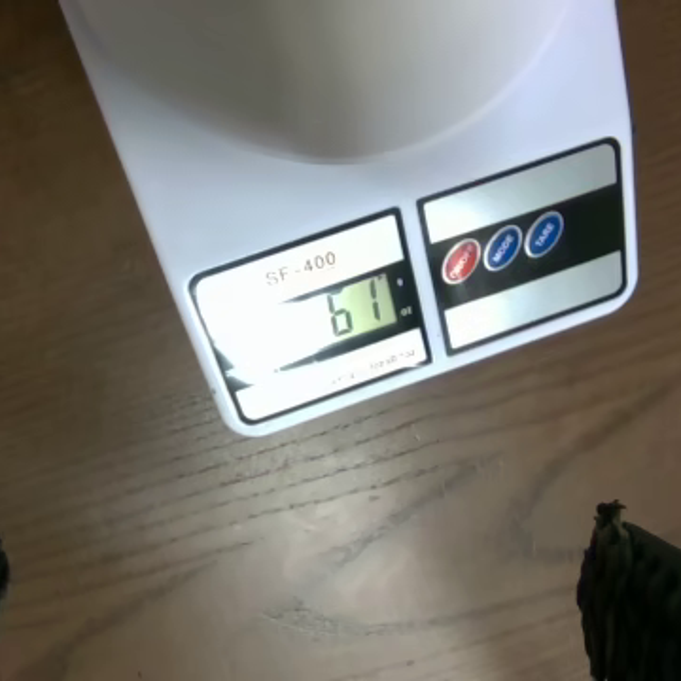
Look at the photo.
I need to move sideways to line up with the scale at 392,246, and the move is 30 mm right.
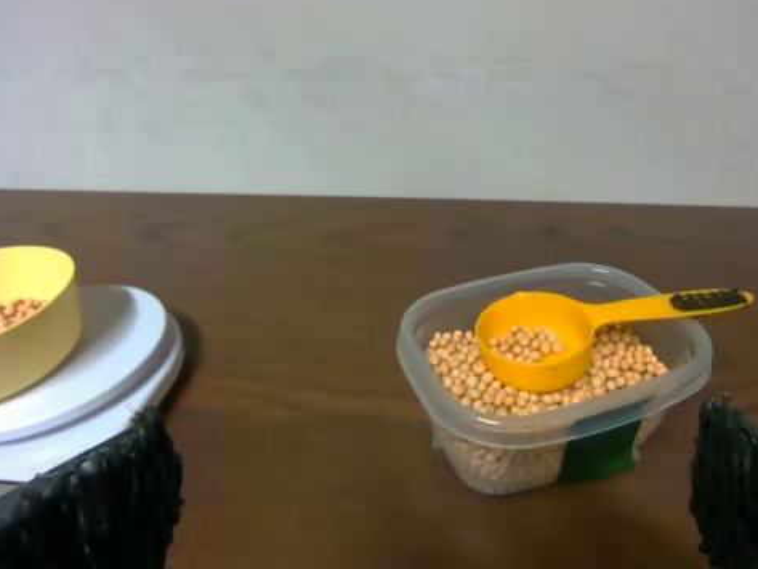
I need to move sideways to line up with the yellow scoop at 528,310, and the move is 60 mm right.
